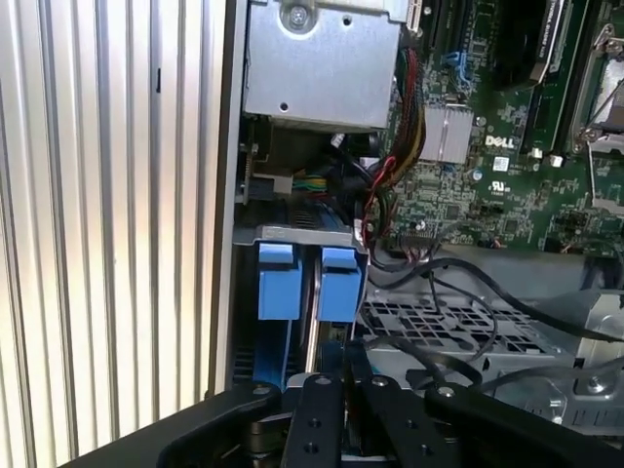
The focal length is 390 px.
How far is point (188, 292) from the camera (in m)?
0.356
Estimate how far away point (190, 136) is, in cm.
32.5
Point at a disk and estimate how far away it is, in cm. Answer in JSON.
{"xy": [340, 283], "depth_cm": 19.5}
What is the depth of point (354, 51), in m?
0.161
